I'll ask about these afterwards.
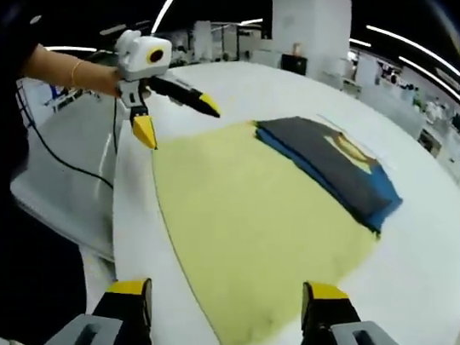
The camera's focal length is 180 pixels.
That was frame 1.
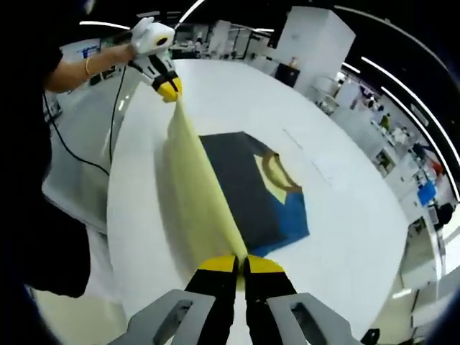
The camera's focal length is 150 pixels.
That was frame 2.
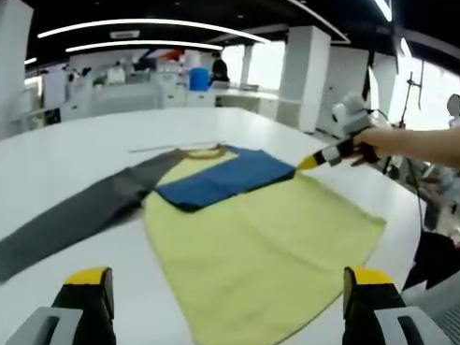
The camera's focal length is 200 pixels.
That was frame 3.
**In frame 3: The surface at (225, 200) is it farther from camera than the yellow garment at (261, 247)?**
Yes.

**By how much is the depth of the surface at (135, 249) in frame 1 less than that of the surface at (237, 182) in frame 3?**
0.194 m.

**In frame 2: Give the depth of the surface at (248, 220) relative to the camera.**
0.277 m.

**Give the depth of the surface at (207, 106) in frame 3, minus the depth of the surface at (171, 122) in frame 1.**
2.155 m.

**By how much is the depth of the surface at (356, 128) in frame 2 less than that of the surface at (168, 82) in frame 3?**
1.446 m.

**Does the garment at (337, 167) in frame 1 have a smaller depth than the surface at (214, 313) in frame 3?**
No.

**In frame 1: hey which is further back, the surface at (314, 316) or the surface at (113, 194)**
The surface at (113, 194).

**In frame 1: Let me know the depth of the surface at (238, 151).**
0.321 m.

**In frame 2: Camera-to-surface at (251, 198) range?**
0.307 m.

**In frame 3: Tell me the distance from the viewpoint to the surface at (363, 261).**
0.220 m.

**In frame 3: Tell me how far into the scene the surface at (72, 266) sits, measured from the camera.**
0.158 m.

